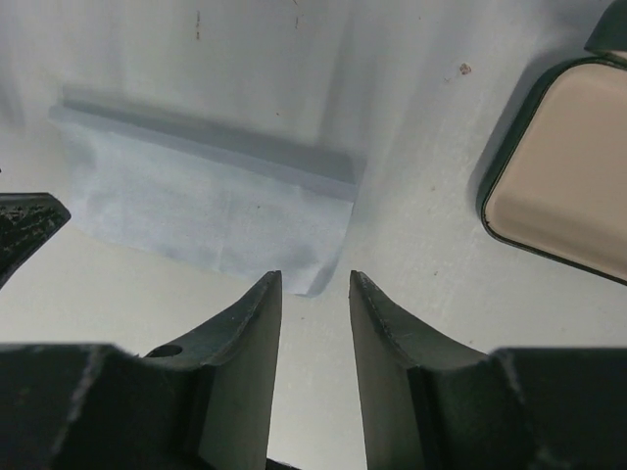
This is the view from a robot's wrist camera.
Operator: Sideways move to line up with the case at <563, 187>, please.
Robot: Around 10.0 cm right.
Operator: Forward gap along the gripper's axis between gripper tips and the case at <563, 187>?
Robot: That'd be 3.0 cm.
